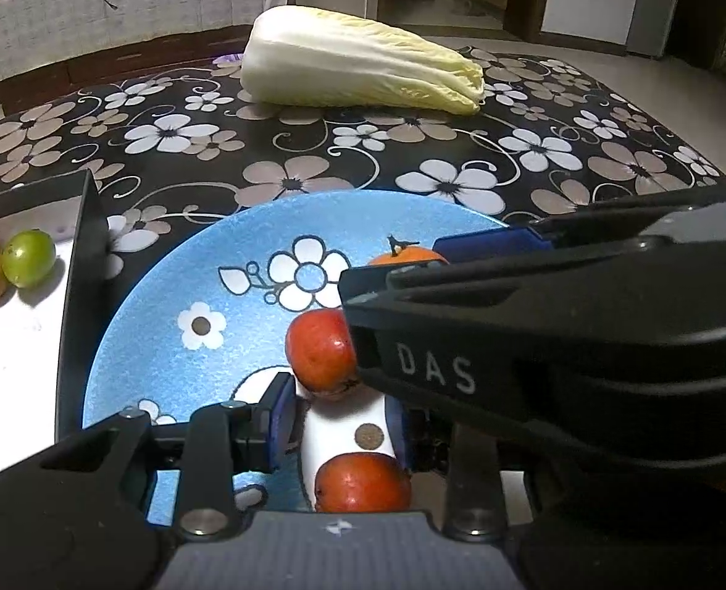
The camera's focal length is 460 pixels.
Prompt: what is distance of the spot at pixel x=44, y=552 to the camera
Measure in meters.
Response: 0.045 meters

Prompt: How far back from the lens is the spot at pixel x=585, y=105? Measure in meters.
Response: 0.436 meters

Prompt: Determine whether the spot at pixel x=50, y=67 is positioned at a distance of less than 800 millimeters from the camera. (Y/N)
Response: N

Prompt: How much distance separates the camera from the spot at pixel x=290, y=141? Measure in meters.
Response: 0.327 meters

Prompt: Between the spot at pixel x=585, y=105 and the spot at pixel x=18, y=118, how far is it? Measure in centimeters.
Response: 61.8 centimeters

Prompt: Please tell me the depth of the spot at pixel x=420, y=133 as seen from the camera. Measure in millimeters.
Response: 348 millimeters

